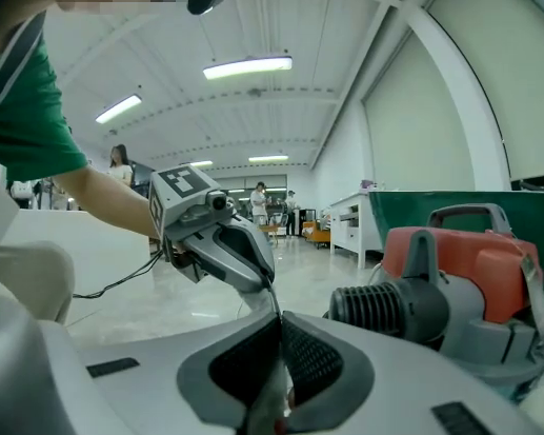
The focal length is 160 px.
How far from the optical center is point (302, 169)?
495.3 cm

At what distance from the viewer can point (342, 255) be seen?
2.06 metres

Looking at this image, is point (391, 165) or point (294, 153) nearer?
point (391, 165)

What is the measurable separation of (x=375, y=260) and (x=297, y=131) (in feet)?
11.79

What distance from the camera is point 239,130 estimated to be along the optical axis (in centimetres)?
376.3

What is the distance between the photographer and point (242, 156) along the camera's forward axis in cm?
500.9

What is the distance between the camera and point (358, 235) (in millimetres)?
1454

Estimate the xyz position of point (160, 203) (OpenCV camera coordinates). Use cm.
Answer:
(-13.2, -1.8, 16.9)

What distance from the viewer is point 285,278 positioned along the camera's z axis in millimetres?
1247

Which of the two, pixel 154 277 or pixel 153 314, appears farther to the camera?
pixel 154 277

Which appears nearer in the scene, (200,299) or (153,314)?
(153,314)

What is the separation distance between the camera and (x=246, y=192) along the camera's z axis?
5024 millimetres

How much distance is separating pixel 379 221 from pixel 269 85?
291.0cm

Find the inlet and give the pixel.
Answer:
[367, 309]

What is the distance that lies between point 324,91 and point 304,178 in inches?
107.85

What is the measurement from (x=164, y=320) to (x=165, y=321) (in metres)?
0.01

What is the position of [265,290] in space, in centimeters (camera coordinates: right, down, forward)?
(-0.7, 7.5, 15.4)

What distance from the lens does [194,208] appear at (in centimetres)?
19.1
